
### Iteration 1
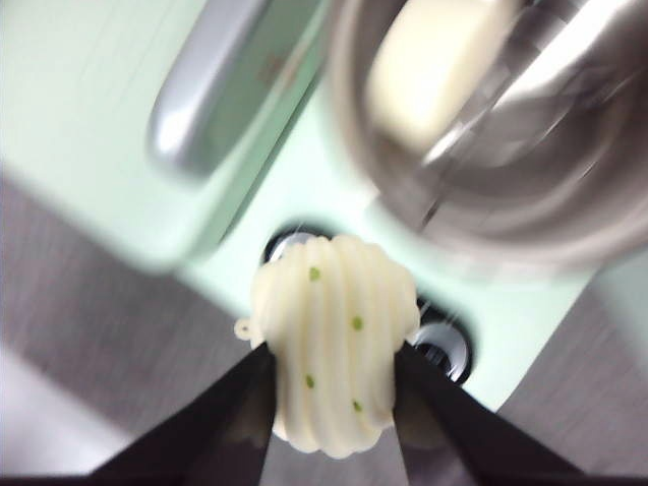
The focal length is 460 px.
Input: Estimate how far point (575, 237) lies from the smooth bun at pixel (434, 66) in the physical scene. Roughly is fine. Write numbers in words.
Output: eight centimetres
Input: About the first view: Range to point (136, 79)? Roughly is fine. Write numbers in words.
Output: twenty-three centimetres
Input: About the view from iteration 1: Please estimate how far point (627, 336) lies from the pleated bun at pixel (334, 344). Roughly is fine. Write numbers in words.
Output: twenty-six centimetres

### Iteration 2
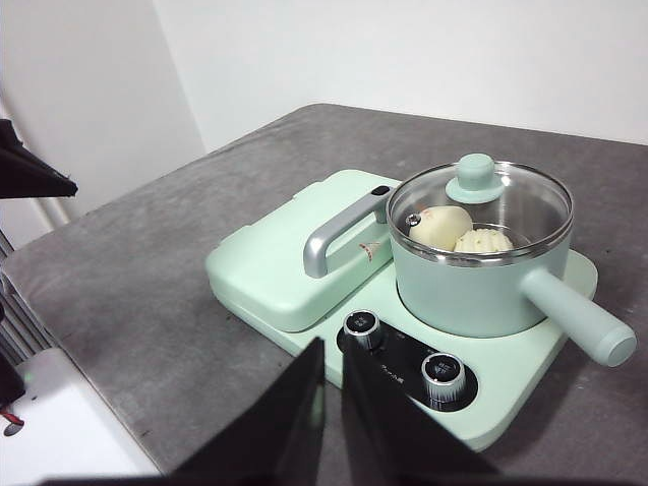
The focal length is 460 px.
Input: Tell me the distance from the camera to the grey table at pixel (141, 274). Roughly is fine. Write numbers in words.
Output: sixty-nine centimetres

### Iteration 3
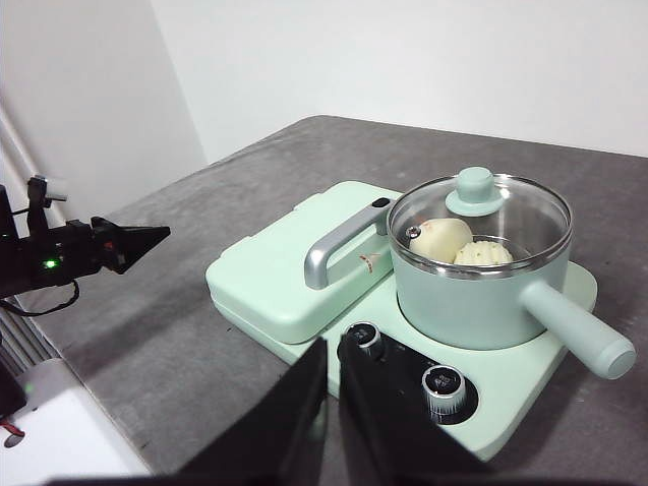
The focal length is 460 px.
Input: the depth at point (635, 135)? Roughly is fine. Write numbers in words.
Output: seventy centimetres
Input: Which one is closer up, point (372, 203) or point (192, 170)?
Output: point (372, 203)
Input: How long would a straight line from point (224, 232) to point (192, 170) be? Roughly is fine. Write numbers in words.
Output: one hundred nine centimetres

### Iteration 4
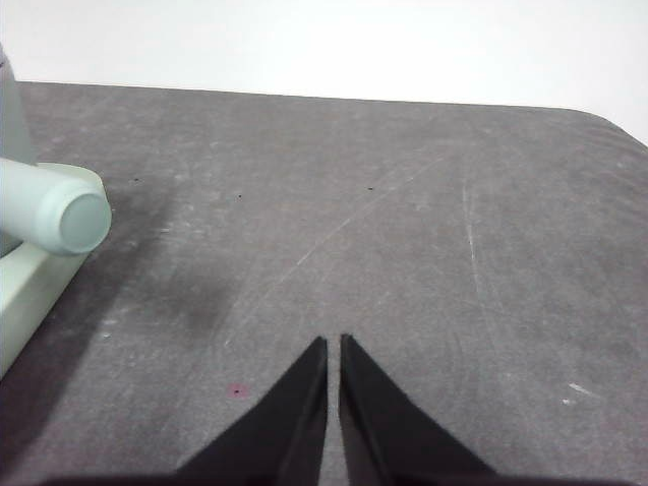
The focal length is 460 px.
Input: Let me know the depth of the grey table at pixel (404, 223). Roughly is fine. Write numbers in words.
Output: thirty-nine centimetres
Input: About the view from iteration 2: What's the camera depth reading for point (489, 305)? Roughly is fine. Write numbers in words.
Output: thirty-seven centimetres
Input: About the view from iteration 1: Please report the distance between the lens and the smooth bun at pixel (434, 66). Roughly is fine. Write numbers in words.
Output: eighteen centimetres
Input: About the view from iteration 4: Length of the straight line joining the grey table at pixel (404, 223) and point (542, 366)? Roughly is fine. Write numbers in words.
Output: sixteen centimetres
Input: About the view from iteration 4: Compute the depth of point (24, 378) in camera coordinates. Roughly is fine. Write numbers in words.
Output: twenty-five centimetres
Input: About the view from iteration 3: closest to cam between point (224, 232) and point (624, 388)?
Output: point (624, 388)
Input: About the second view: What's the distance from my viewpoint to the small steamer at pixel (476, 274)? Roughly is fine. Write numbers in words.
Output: thirty-five centimetres
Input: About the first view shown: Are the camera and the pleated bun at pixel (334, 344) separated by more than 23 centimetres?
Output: no
